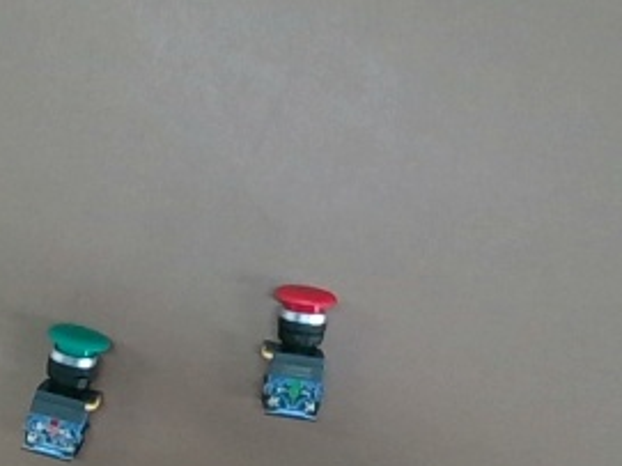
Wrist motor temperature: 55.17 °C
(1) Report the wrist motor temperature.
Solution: The wrist motor temperature is 55.17 °C.
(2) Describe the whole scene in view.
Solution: Two mushroom-head push-button switches lie on their sides on a plain grey-brown surface, one with a green cap and one with a red cap. Both have dark collars and blue bases, and the rest of the surface is empty.
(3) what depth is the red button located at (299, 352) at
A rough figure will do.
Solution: Approximately 21 inches
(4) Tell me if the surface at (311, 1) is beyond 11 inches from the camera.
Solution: Yes
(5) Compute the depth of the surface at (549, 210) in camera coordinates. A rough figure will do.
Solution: Approximately 22 inches
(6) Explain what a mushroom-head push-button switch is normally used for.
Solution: It is pressed by hand to control a machine or circuit, such as starting or stopping it.
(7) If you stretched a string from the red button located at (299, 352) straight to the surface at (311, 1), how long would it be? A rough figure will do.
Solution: Approximately 8 inches
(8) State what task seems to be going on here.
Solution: The robot may be about to pick up or sort the push-button switches, though no action is visible yet.
